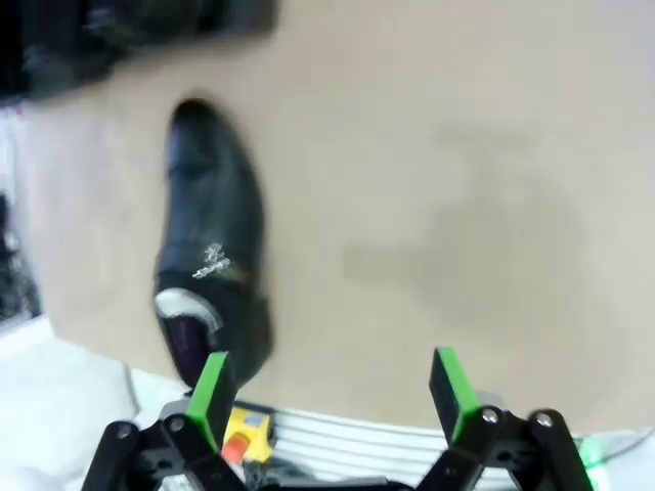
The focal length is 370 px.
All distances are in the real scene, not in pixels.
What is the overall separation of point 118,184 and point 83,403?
160.1 cm

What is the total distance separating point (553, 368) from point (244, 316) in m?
0.295

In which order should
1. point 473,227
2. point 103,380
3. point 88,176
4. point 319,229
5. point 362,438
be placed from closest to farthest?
point 473,227, point 319,229, point 88,176, point 362,438, point 103,380

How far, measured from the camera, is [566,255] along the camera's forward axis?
276 mm

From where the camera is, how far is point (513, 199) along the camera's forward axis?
0.919 ft

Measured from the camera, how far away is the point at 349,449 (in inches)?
21.67

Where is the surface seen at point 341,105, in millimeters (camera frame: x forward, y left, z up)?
(302, -13, 125)

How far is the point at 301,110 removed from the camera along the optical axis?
31.3 centimetres

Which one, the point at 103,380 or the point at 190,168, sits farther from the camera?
the point at 103,380

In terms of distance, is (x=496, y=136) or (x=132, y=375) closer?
(x=496, y=136)

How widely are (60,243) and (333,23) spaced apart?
47.2 centimetres

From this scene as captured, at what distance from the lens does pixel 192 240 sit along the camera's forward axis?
28.9 centimetres

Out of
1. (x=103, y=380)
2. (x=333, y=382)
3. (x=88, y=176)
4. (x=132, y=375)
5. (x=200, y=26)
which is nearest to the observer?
(x=200, y=26)

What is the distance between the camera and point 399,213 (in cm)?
31.1

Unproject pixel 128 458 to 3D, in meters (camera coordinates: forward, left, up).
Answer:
(0.077, 0.052, -0.054)

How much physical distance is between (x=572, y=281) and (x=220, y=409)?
0.995 ft

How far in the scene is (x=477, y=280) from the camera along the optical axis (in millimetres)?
305

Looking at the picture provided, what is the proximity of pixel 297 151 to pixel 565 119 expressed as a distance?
236 mm

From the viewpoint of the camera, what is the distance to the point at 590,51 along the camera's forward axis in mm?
227

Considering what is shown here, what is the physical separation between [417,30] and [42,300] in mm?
669

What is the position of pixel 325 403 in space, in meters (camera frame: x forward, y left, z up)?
(0.379, 0.001, -0.163)

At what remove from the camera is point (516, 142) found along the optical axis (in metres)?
0.268

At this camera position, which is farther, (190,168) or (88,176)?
(88,176)
